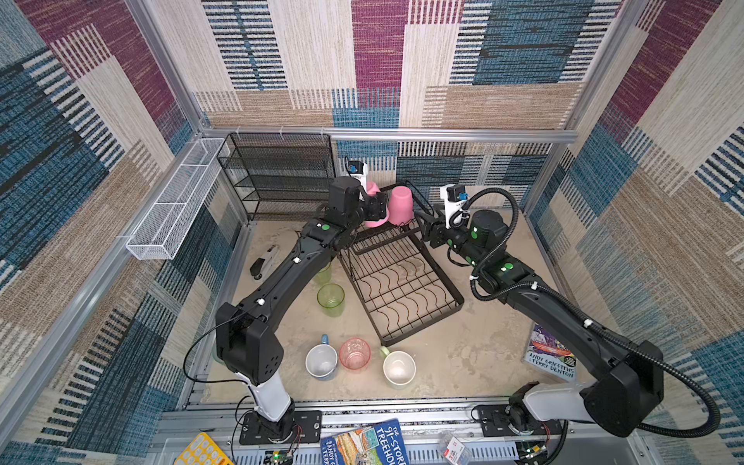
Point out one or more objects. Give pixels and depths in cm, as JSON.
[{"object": "white blue-handled mug", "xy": [321, 359], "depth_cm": 82.9}, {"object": "white wire mesh basket", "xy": [168, 217], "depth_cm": 75.1}, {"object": "black mesh shelf unit", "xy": [248, 159], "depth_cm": 104.9}, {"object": "small clear plastic box", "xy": [452, 449], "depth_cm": 70.0}, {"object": "pink translucent glass cup", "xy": [355, 353], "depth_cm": 86.2}, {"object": "91-storey treehouse book", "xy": [379, 443], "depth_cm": 70.3}]
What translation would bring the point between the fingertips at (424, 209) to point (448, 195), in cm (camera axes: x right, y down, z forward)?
3.1, -1.8, -11.4
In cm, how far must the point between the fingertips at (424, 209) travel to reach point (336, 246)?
27.1
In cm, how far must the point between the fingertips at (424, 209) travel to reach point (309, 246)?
32.4
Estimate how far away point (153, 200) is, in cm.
72.5
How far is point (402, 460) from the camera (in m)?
0.681
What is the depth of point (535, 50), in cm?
80.6
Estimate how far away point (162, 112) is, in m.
0.799
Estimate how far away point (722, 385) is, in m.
0.572
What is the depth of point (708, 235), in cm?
58.4
